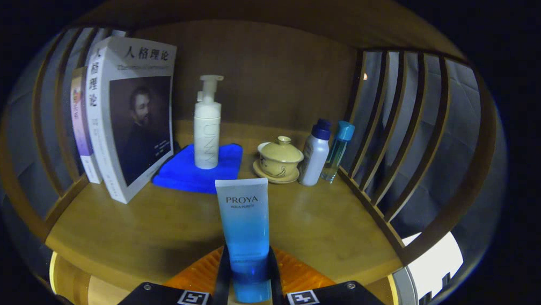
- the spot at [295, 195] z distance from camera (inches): 11
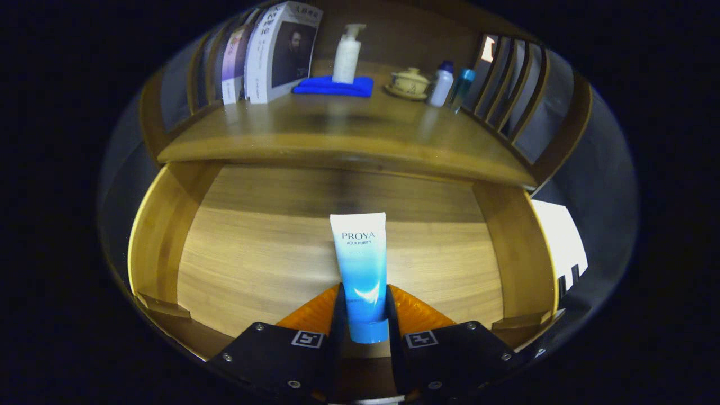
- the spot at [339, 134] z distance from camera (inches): 6
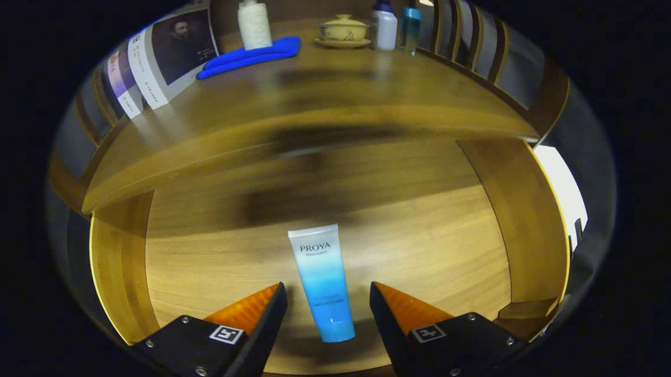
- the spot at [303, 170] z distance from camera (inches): 9
